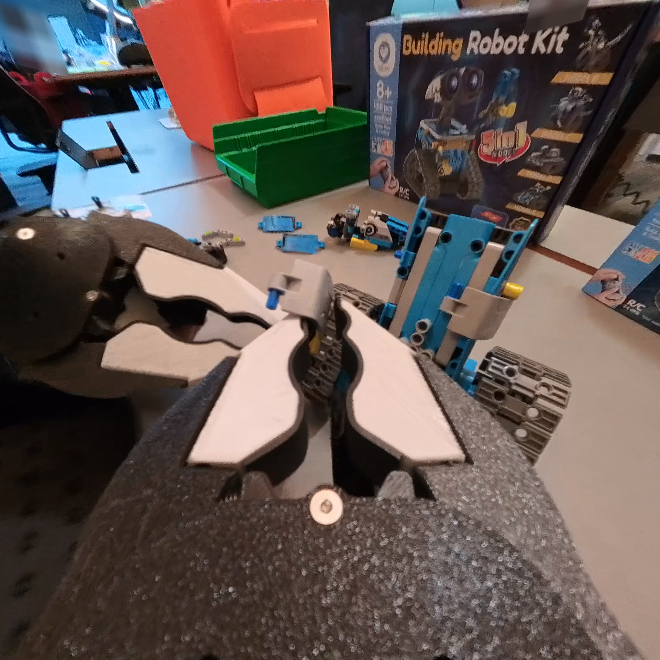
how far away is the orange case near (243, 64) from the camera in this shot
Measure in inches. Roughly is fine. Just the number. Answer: 20
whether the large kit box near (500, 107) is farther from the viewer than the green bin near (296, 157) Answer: no
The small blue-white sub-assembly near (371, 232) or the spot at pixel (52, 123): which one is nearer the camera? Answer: small blue-white sub-assembly near (371, 232)
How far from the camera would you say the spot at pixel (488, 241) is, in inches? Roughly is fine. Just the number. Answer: 6
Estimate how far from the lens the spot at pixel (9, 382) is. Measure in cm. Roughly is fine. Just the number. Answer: 22
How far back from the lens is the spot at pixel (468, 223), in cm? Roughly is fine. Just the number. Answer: 14
